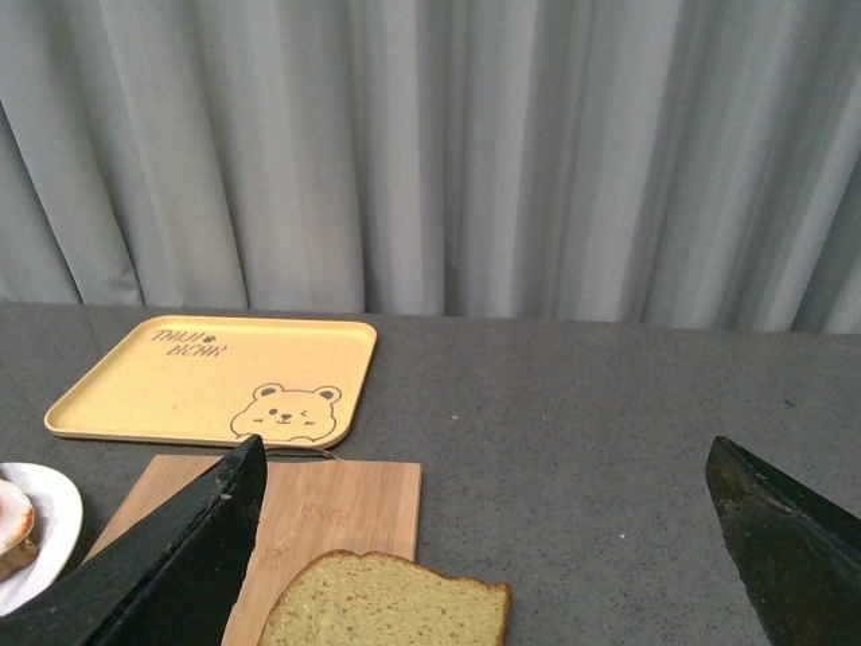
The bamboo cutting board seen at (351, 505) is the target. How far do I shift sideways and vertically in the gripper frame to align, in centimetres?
left by 7.2 cm; down by 26.5 cm
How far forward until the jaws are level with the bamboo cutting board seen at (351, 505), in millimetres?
roughly 223 mm
